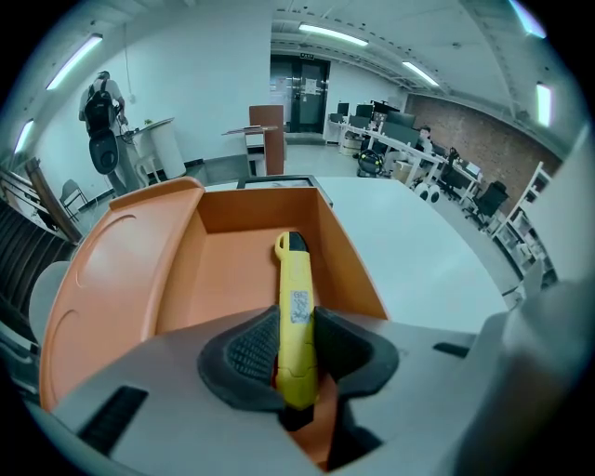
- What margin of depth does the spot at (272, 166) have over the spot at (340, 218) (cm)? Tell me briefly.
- By about 185.7 cm.
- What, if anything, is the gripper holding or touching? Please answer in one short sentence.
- The gripper is holding a yellow and black utility knife.
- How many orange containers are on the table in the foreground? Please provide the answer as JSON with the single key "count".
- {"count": 1}
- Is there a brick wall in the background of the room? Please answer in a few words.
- Yes, there is.
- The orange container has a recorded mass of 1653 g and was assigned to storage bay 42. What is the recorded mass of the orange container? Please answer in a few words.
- 1653 g
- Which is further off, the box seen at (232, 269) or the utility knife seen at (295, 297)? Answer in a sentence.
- My answer is the box.
